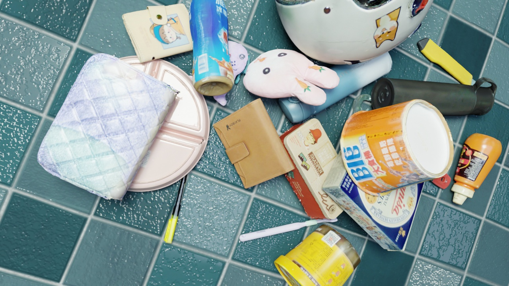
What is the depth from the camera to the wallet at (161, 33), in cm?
60.7
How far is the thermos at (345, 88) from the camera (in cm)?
66.8
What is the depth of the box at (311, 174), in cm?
66.2
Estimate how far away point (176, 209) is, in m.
0.62
